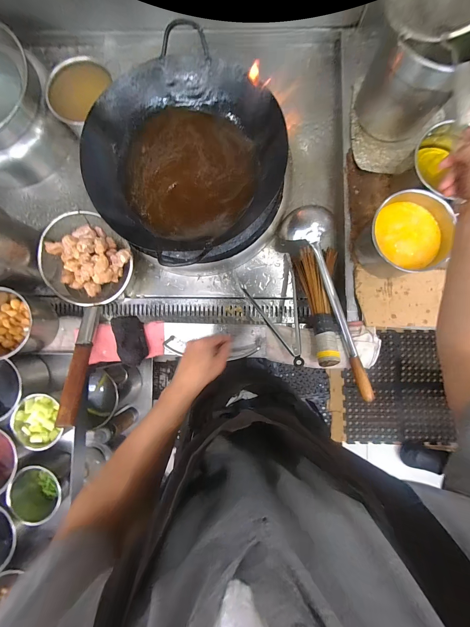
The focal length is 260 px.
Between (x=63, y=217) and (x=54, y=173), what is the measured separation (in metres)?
0.233

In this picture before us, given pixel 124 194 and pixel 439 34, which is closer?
pixel 439 34

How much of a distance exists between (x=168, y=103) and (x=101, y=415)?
99.1 cm

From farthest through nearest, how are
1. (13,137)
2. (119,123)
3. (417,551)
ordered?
(13,137), (119,123), (417,551)

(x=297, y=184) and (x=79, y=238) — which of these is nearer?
(x=79, y=238)

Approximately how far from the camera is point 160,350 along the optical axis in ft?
2.075

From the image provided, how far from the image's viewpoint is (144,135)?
60.2 cm

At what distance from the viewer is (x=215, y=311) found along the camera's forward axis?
721 mm

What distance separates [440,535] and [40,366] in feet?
2.607

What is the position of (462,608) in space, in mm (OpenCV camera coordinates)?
(114, 148, 128)

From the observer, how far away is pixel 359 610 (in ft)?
0.456

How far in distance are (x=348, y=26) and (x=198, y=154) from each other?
562 millimetres

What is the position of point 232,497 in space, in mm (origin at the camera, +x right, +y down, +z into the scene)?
(-2, 164, 229)

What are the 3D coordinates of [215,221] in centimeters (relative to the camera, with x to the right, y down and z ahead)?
(-4.4, -20.7, 57.8)

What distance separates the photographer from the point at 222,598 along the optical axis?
0.457 ft

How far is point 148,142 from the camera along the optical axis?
602mm

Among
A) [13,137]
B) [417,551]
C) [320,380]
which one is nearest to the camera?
[417,551]

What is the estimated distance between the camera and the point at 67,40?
75.6 centimetres

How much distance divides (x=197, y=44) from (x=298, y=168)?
0.350 m

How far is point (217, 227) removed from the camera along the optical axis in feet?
1.878

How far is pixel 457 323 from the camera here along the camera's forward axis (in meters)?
0.312

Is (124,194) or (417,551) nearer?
(417,551)

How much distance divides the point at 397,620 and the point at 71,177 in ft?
3.225
